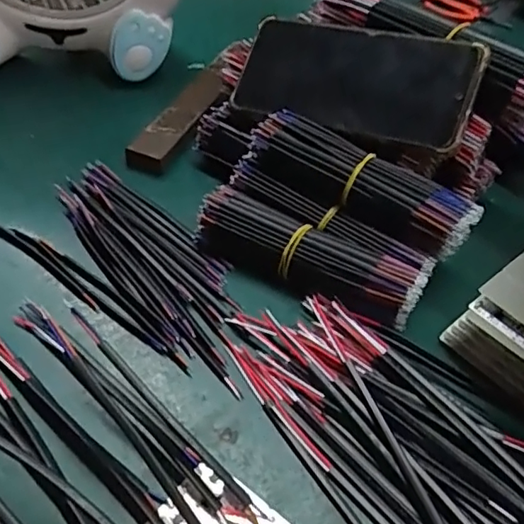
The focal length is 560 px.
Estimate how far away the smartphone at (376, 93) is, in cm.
38.0
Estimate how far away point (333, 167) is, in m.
0.342
